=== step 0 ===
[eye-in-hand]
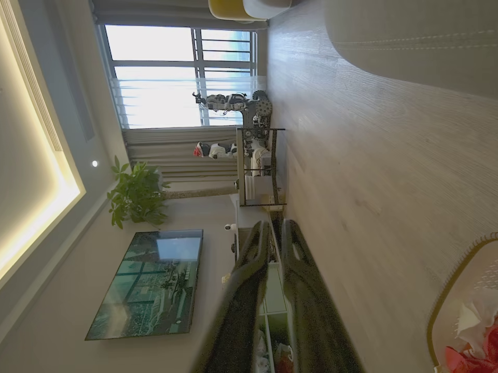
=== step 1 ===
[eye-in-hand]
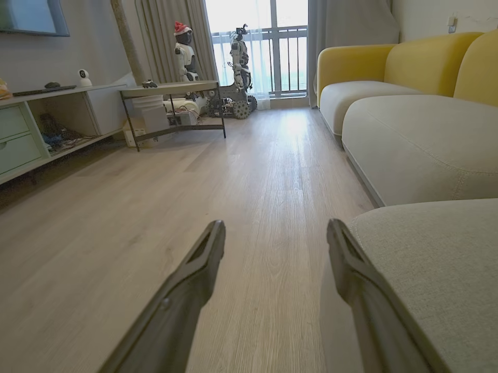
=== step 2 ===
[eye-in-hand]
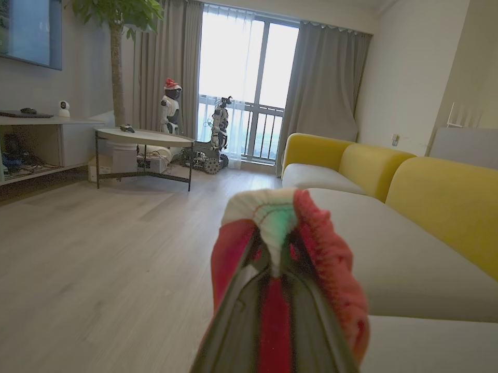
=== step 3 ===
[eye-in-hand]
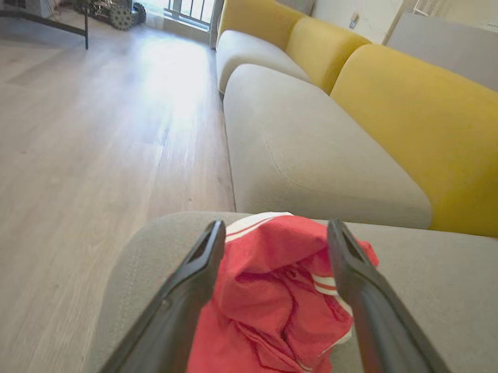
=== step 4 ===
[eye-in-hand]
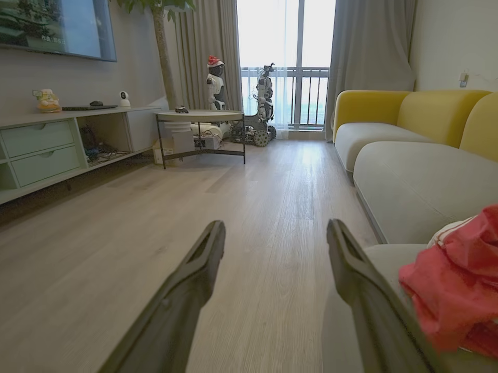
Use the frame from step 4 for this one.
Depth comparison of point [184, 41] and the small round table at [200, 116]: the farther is point [184, 41].
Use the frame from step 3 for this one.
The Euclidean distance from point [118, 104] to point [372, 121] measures 1.3 meters.
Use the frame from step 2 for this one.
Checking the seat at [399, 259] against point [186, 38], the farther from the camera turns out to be point [186, 38].
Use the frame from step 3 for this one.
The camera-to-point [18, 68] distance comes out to 1.4 meters.
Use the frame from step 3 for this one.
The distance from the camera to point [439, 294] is 0.4 meters.
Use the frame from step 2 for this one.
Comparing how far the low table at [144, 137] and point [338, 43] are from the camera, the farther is point [338, 43].
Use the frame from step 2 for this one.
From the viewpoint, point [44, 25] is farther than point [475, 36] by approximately 0.5 meters.
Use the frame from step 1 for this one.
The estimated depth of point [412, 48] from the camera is 1.8 meters.
